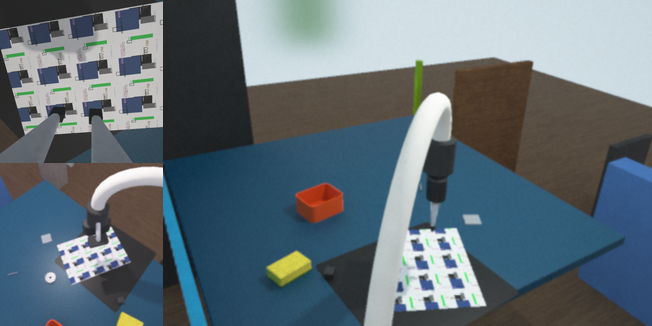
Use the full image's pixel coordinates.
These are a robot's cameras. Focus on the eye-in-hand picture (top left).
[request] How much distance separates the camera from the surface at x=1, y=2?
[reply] I'd say 21.3 cm.
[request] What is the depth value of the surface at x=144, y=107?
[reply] I'd say 22.9 cm.
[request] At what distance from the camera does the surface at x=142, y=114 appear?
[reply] 23.3 cm, roughly.
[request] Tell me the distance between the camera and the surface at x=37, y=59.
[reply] Close to 22.9 cm.
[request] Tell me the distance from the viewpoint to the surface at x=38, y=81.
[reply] It's about 24.0 cm away.
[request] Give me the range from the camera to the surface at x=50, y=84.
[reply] 23.8 cm, roughly.
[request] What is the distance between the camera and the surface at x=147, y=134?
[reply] Roughly 24.3 cm from the viewpoint.
